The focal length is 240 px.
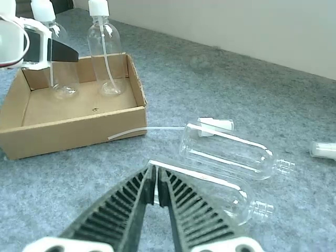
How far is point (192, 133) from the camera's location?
28.8cm

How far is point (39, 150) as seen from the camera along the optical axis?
253 mm

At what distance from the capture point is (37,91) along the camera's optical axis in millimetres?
351

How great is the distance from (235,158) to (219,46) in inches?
11.40

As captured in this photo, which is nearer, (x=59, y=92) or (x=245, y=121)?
(x=245, y=121)

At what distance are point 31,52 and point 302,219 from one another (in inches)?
11.67

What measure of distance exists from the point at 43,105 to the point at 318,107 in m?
0.380

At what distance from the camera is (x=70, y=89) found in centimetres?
34.1

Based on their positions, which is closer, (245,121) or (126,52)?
(245,121)

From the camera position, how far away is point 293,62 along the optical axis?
0.410 meters

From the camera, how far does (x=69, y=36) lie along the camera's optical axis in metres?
0.517

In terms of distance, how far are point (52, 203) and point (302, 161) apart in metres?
0.256

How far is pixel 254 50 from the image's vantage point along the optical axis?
0.437 m

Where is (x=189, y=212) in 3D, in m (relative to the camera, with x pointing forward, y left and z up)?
(0.095, -0.006, -0.034)

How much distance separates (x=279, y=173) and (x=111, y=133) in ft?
0.607

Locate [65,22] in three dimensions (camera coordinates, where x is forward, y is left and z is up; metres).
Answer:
(0.582, 0.265, 0.253)

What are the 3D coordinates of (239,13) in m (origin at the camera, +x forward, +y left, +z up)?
(0.420, -0.116, 0.199)

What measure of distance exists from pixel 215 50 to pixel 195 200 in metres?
0.416

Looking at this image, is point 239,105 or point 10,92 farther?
point 239,105

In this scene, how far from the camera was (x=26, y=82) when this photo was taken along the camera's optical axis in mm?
344

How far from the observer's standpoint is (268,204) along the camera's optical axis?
0.220m

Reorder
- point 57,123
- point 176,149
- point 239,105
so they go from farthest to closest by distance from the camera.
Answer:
point 239,105 → point 176,149 → point 57,123

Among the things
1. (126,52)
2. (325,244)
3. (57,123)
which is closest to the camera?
(325,244)
